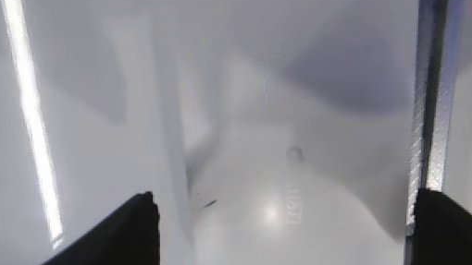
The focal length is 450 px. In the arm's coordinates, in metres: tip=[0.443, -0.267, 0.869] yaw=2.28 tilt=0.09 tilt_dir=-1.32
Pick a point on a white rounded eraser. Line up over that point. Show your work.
White rounded eraser: at (295, 132)
Going straight down, the gripper lands at: (285, 204)
Gap right in the picture ≈ 0.003 m
Gap up in the picture ≈ 0.021 m
Picture right, in the arm's axes = (cos(yaw), sin(yaw)) = (cos(2.28), sin(2.28)) = (-0.651, 0.759)
Picture up, in the arm's axes = (-sin(yaw), cos(yaw)) = (-0.759, -0.651)
Move = gap right · picture right + gap up · picture up = 0.003 · (-0.651, 0.759) + 0.021 · (-0.759, -0.651) = (-0.018, -0.011) m
Goal = tip + move = (0.443, -0.267) + (-0.018, -0.011) = (0.425, -0.278) m
Distance to move = √((-0.018)² + (-0.011)²) = 0.021 m
Lined up before moving (within 0.02 m)? 0.021 ≥ 0.02, so no
